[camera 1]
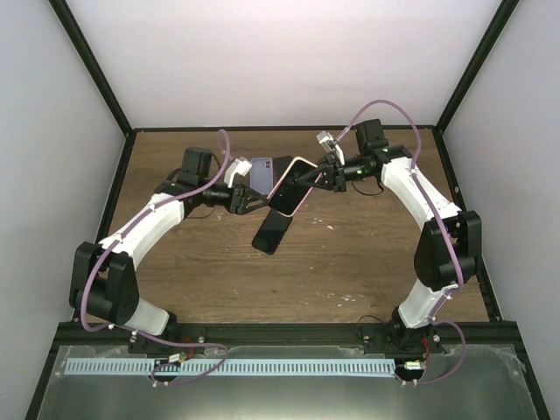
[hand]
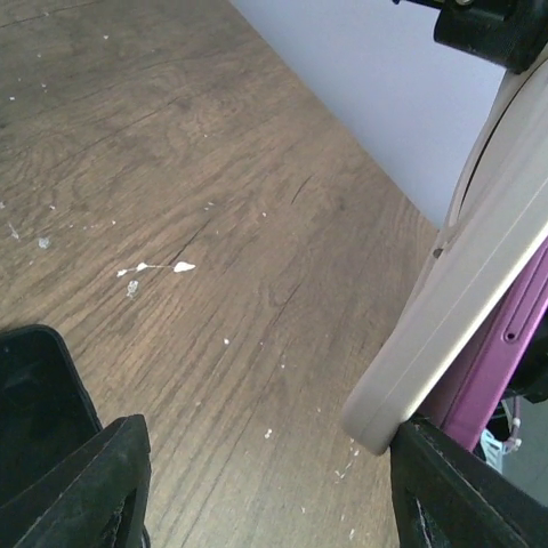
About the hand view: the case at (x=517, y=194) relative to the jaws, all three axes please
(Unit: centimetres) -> right: 4.6 centimeters, up: 5.1 centimeters and forward: 0.8 centimeters
